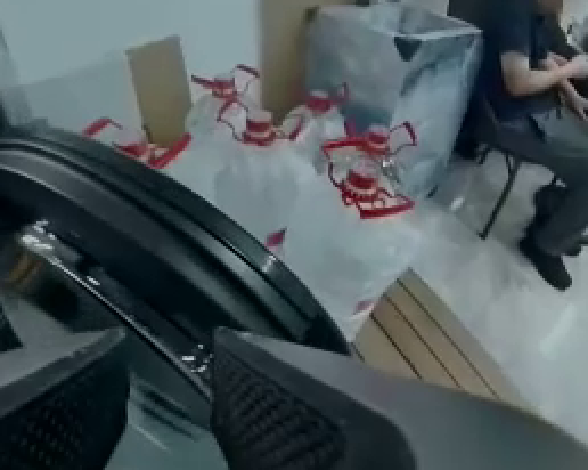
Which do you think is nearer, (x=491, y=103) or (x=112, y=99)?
(x=112, y=99)

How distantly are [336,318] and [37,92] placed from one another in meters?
1.001

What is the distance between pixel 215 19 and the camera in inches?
43.01

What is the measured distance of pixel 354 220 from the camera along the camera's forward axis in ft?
2.263

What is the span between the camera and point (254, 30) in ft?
3.995

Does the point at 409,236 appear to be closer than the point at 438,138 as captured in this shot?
Yes

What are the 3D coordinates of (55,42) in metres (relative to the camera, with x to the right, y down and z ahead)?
(-0.732, -0.608, 0.800)

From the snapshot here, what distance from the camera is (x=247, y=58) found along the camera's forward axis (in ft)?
4.228

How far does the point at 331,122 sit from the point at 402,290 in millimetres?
613

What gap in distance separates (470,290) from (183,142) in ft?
4.309

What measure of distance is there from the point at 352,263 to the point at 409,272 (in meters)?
0.667

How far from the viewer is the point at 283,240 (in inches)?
35.49

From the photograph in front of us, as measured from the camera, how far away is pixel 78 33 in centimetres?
82.8

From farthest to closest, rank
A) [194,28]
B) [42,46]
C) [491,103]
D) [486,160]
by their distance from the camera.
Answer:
[486,160]
[491,103]
[194,28]
[42,46]

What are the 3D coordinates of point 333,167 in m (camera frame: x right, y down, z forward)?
(0.085, -0.135, 0.726)

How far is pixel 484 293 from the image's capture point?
4.667 feet

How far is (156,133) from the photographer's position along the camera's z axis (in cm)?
116.3
